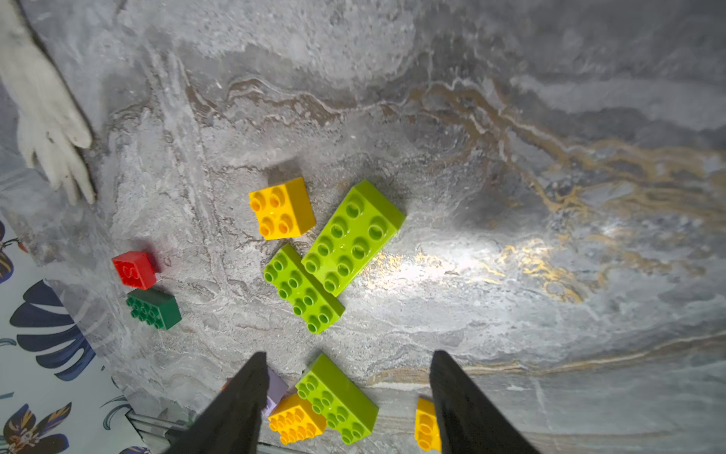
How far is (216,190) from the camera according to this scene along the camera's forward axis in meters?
0.208

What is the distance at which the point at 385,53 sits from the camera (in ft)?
0.412

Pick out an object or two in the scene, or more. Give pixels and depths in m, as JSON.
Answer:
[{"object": "yellow square", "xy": [282, 208], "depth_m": 0.159}]

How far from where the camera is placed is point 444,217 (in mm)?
139

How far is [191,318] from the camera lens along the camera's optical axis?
297mm

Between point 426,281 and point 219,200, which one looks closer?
point 426,281

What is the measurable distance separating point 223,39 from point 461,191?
0.169 m

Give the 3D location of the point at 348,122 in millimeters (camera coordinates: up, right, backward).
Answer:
(53, -2, -145)

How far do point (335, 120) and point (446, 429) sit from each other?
141 mm

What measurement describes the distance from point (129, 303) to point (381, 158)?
34.7 centimetres

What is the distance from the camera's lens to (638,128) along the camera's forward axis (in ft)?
0.321

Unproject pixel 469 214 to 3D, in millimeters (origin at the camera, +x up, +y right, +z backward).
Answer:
(4, 62, -133)

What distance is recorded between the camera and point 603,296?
0.120 m

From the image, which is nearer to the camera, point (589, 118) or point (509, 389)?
point (589, 118)

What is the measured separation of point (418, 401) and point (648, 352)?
0.436 ft

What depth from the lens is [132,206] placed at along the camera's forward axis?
271 millimetres

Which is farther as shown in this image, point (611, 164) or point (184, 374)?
point (184, 374)

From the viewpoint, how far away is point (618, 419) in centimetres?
13.5
